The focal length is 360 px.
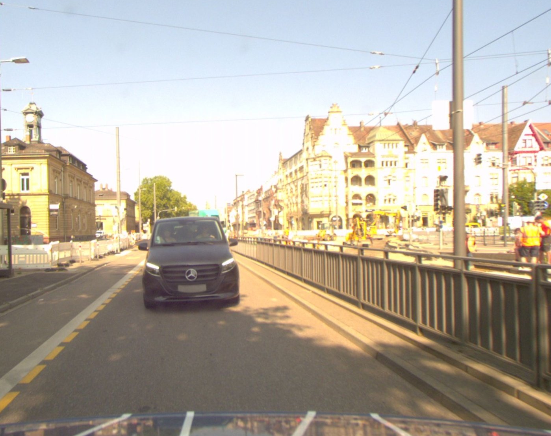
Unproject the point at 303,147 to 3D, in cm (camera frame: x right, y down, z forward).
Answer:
(490, -1503, 8091)

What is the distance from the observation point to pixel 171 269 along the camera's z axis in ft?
20.3

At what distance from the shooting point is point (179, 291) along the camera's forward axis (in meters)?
6.16

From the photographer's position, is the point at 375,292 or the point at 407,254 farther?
the point at 407,254

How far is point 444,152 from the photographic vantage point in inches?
3161

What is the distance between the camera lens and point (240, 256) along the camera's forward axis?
18374 millimetres

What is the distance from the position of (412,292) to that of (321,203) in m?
69.4

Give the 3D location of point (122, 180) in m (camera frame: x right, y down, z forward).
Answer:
(-17.64, -4.36, 38.38)

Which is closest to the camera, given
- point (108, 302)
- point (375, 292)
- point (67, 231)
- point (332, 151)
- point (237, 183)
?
point (375, 292)

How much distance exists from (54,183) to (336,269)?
137ft

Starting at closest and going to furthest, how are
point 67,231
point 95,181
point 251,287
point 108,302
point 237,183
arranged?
point 108,302, point 251,287, point 237,183, point 67,231, point 95,181

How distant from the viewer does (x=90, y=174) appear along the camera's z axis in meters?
50.0

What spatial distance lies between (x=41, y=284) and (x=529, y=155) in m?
92.3

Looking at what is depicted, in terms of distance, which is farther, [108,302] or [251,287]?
[251,287]

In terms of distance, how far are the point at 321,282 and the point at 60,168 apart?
140 feet

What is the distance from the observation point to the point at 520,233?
47.8 feet

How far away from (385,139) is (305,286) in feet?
233

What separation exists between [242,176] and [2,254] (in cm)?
1330

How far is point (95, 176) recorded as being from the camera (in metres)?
53.5

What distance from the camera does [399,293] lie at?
4.96 metres

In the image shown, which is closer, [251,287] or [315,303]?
[315,303]

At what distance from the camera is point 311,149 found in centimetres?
7672

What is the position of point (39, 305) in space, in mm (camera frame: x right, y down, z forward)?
(-5645, 2108, 7495)
